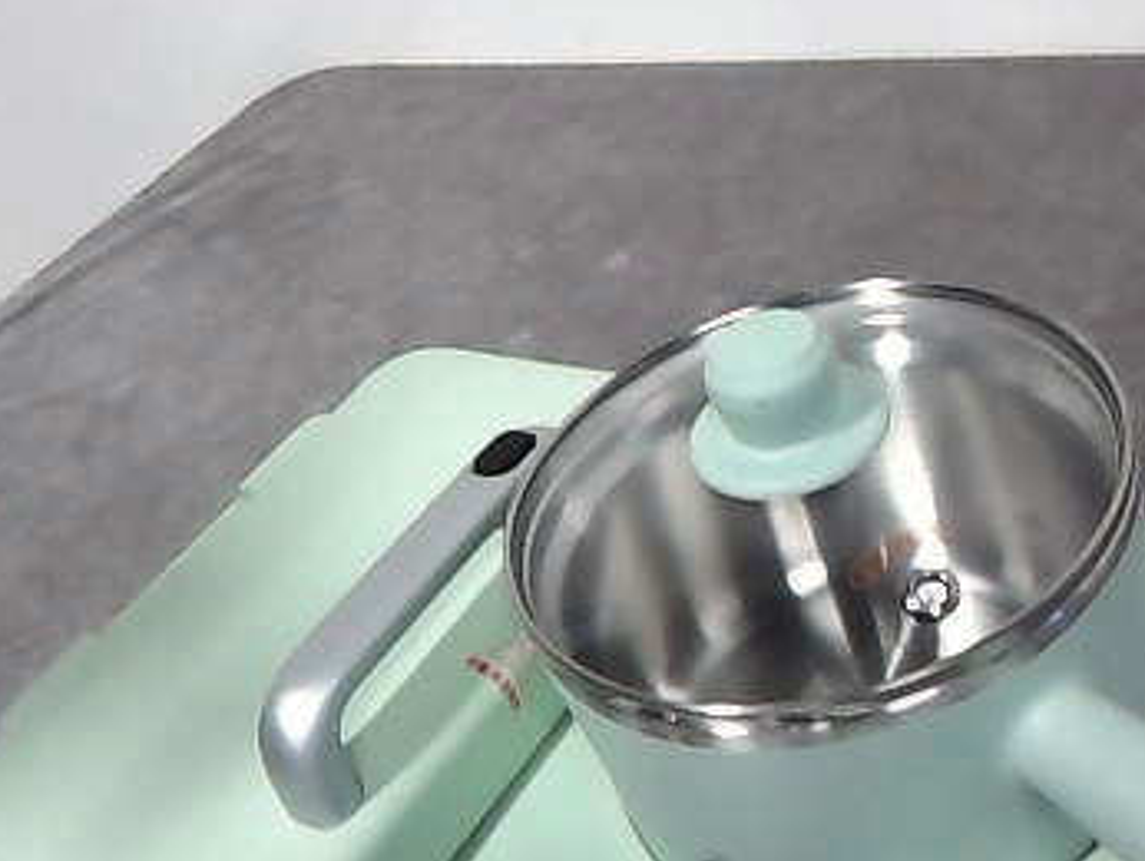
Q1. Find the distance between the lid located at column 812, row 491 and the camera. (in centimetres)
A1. 35.3 centimetres.

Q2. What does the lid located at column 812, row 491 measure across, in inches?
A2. 3.8 inches.

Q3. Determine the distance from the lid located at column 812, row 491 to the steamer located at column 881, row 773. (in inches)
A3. 2.7 inches.

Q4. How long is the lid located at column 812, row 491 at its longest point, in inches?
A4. 5.9 inches.

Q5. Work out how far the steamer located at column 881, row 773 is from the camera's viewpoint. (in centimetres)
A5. 32.7 centimetres.

